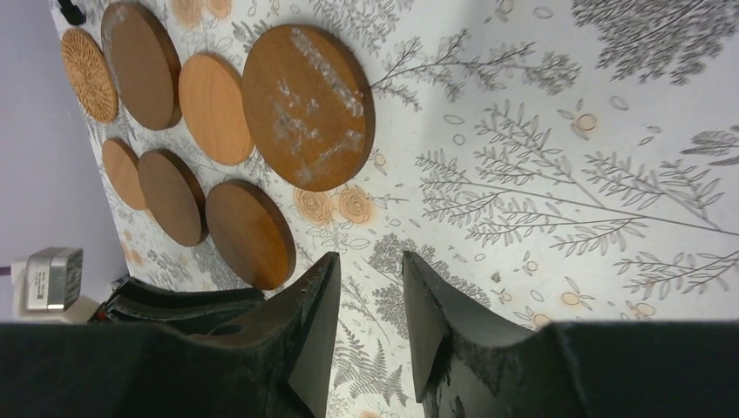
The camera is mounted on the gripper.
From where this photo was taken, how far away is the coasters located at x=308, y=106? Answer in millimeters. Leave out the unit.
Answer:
243
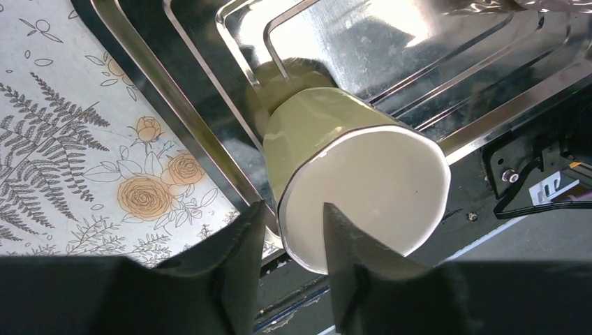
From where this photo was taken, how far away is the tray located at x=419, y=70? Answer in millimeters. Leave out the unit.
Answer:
232
